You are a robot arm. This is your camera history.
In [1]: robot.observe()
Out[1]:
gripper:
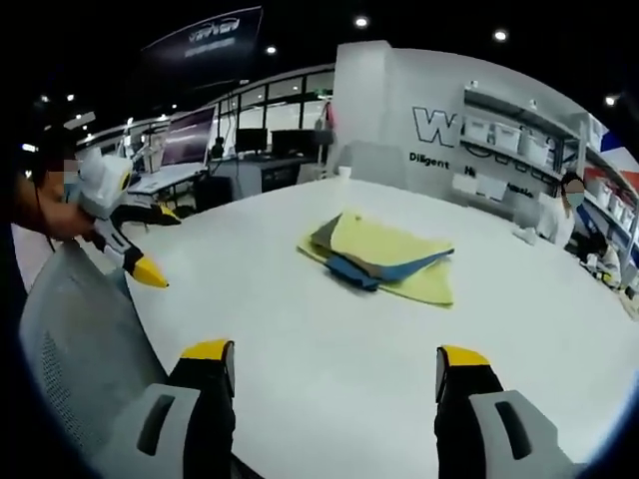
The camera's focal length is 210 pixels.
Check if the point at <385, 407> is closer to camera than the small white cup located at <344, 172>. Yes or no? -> Yes
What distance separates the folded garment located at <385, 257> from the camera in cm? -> 39.9 centimeters
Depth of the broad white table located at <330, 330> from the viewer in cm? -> 24.7 centimeters
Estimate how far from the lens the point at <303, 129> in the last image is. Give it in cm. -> 347.3 centimeters
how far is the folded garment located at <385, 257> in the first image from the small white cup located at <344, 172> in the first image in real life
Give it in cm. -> 77.4 centimeters
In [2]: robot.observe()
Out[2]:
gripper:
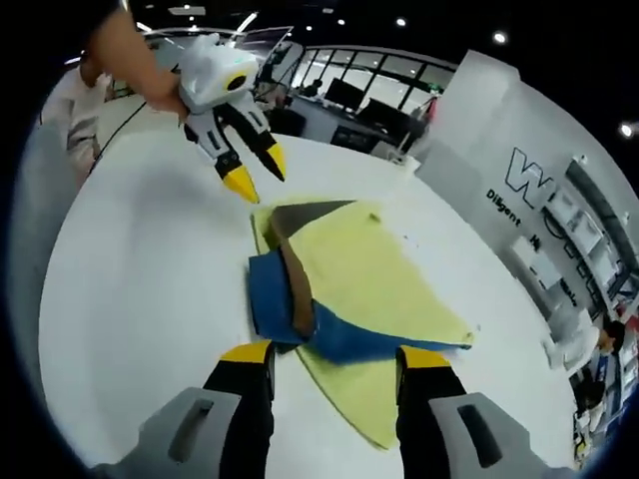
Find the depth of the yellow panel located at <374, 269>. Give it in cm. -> 27.7 centimeters
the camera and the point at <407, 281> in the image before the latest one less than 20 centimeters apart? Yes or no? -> No
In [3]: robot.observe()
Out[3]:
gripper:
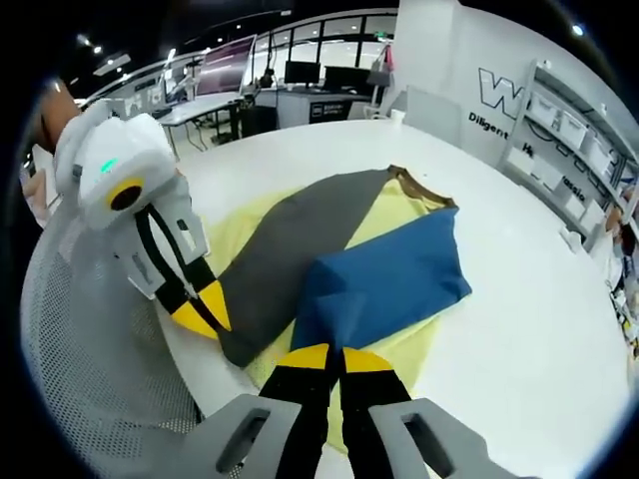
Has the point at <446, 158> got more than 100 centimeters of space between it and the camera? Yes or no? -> No
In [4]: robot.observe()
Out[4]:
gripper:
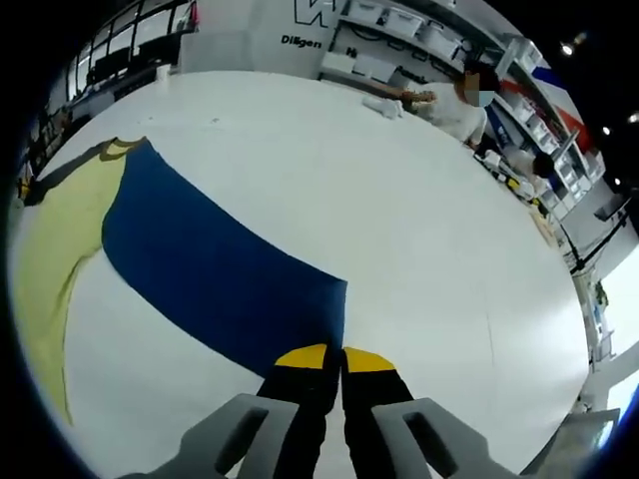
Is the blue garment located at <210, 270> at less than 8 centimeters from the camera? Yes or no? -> No
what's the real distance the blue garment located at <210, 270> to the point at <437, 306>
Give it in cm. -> 23.3 centimeters
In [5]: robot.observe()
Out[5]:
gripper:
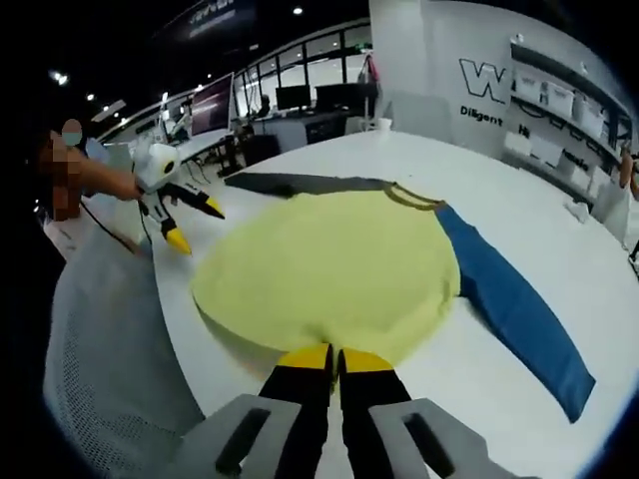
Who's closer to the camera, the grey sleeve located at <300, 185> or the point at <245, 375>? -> The point at <245, 375>
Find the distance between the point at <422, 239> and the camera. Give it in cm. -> 30.0 centimeters
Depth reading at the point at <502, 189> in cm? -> 45.0 centimeters
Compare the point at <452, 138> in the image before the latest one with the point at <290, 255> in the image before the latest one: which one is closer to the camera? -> The point at <290, 255> in the image before the latest one
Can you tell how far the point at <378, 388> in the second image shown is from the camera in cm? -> 15.9 centimeters
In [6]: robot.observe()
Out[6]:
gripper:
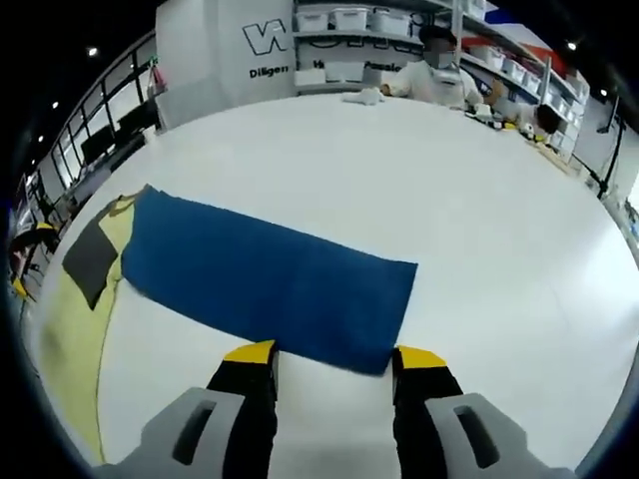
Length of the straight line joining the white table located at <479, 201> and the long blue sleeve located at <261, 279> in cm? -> 26.7 centimeters
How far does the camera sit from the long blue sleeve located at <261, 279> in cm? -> 15.4 centimeters
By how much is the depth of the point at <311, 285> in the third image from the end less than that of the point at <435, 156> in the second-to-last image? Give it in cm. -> 45.7 centimeters
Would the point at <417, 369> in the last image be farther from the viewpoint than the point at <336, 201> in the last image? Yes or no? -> No
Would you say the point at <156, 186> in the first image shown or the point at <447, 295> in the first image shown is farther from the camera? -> The point at <156, 186> in the first image shown
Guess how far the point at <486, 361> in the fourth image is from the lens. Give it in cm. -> 18.2 centimeters
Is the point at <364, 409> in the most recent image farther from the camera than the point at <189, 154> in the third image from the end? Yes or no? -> No
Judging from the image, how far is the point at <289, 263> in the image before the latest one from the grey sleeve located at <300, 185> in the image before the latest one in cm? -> 25.5 centimeters
